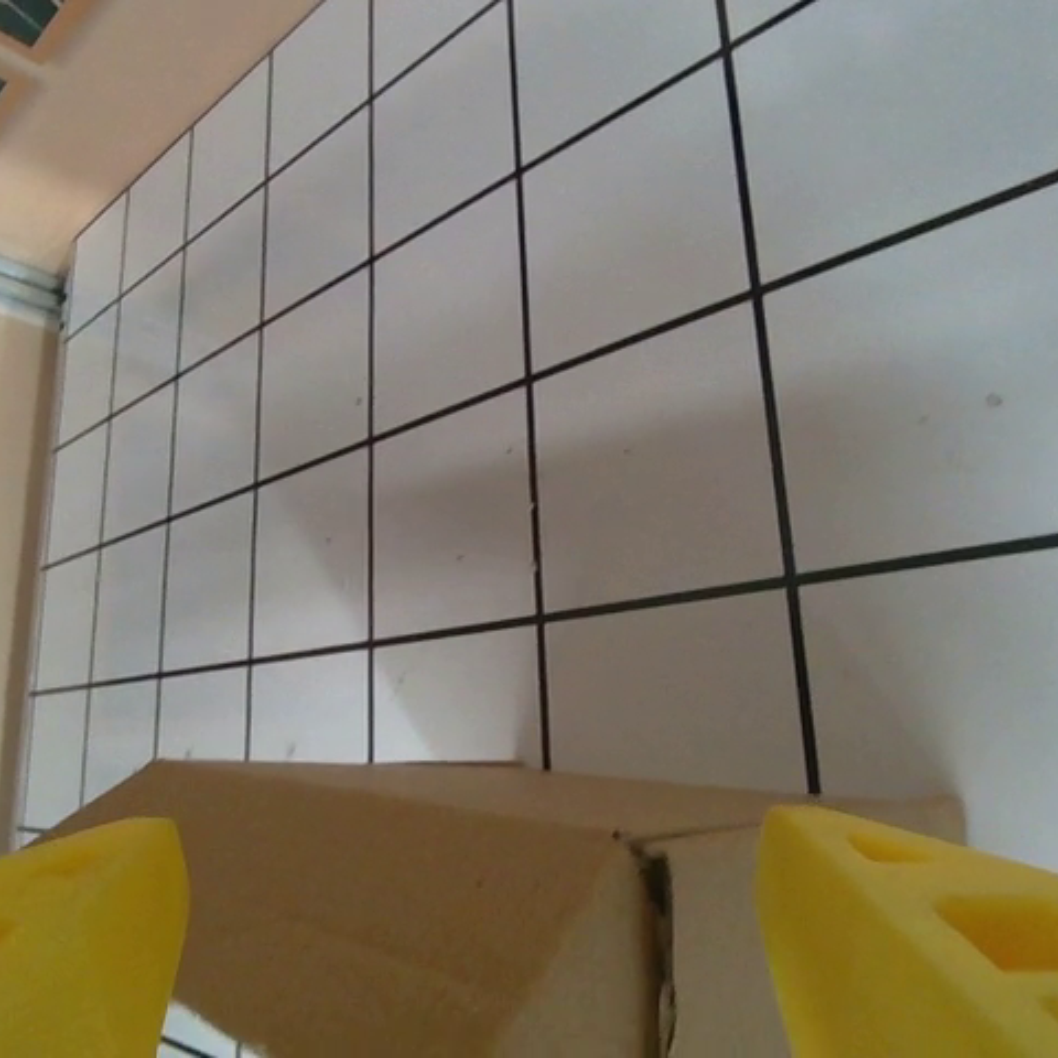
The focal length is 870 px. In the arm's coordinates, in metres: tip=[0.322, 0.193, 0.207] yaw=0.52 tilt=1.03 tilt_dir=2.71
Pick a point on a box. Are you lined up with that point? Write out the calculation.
Box: at (406, 904)
Going straight down, the gripper lands at: (984, 821)
Gap right in the image ≈ -0.049 m
Gap up in the image ≈ -0.010 m
Image right, in the arm's axes = (cos(yaw), sin(yaw)) = (cos(0.52), sin(0.52)) = (0.868, 0.497)
Image up, in the arm's axes = (-sin(yaw), cos(yaw)) = (-0.497, 0.868)
Move = gap right * image right + gap up * image up = -0.049 * (0.868, 0.497) + (-0.010) * (-0.497, 0.868) = (-0.038, -0.033) m
New position = tip + move = (0.322, 0.193) + (-0.038, -0.033) = (0.284, 0.160) m
Distance to move = sqrt((-0.038)^2 + (-0.033)^2) = 0.050 m
Lined up (within 0.02 m)? 0.050 >= 0.02, so no
